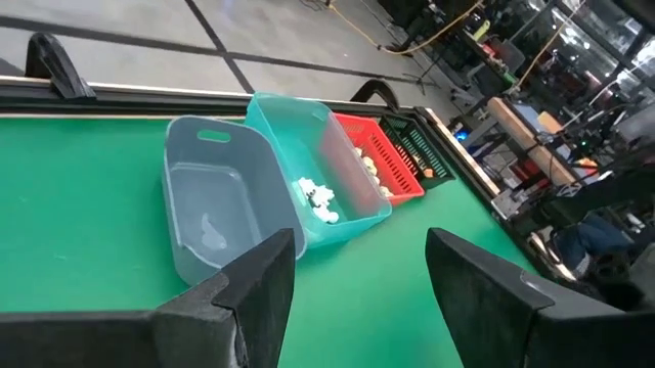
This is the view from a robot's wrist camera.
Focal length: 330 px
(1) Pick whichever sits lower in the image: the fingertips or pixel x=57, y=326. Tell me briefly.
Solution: Pixel x=57, y=326 is lower in the image.
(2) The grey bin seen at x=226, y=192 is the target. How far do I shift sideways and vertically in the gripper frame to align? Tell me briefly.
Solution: You'd move 4.7 in to the left and 2.7 in down.
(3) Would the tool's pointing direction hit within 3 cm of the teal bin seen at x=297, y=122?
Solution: no
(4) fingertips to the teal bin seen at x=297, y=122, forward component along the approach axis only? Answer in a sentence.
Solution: Only counting the approach direction, the teal bin seen at x=297, y=122 is forward of the fingertip plane by 14.5 in.
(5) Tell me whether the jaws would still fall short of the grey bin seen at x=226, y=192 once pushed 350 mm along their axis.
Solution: no
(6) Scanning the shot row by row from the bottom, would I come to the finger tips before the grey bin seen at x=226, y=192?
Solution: Yes.
